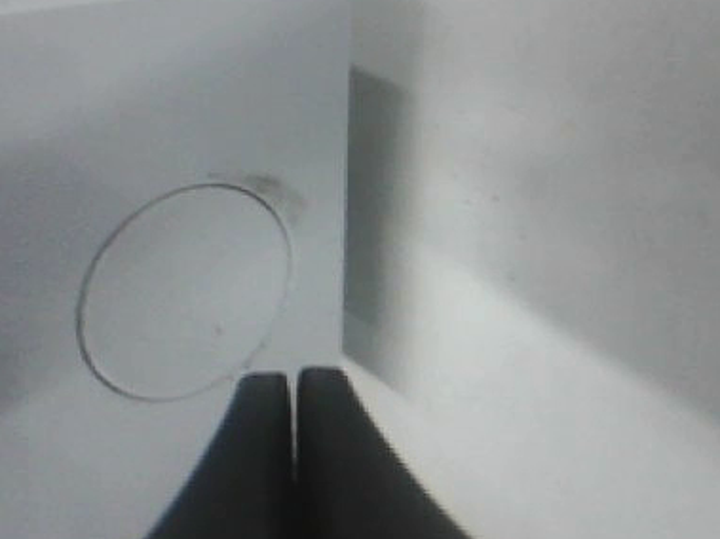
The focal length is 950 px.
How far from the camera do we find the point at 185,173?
13.1 centimetres

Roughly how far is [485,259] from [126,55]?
6.5cm

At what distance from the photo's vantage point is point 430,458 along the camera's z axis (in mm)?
176

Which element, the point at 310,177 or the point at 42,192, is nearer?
the point at 42,192

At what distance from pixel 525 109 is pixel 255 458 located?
69mm

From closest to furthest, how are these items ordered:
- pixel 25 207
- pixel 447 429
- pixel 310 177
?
pixel 25 207, pixel 310 177, pixel 447 429

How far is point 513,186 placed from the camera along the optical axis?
0.473 feet

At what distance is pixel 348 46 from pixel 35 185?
0.167 ft

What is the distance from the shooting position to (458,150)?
0.152 metres

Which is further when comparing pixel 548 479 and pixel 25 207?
pixel 548 479

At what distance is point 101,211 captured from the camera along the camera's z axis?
0.126 metres

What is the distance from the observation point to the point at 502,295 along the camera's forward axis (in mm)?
152

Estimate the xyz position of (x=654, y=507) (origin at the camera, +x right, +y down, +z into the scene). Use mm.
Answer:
(39, 32, 136)

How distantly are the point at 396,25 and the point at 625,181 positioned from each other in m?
0.051

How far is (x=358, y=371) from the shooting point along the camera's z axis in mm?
190

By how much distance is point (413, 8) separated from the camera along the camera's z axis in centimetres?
15.4

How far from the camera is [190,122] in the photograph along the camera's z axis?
5.07 inches

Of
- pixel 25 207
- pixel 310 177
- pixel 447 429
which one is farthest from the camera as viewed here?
pixel 447 429

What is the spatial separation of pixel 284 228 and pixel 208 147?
0.020 metres

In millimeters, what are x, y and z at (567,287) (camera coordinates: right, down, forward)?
(29, 2, 140)

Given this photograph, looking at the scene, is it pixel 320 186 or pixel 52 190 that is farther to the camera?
pixel 320 186

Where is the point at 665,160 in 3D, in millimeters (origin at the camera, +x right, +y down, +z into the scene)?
(38, -14, 121)
